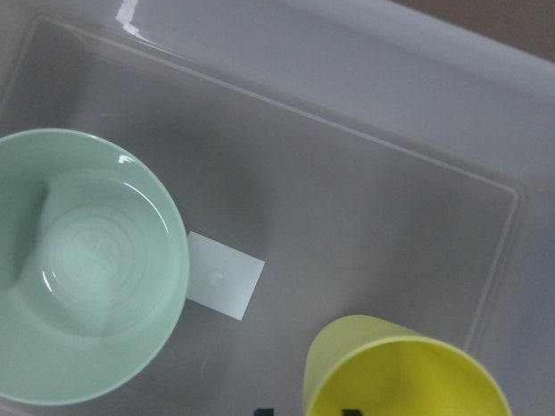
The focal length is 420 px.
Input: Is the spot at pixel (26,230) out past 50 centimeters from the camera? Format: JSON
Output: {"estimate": false}
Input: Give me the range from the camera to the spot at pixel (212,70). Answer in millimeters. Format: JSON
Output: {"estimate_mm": 232}
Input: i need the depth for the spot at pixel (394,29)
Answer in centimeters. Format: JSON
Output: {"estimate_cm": 23.6}
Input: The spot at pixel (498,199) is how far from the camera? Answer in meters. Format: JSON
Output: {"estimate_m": 0.233}
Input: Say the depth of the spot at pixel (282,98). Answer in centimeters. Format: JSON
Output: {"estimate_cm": 23.2}
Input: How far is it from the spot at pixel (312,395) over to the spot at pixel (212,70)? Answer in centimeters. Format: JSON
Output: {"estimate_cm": 17.2}
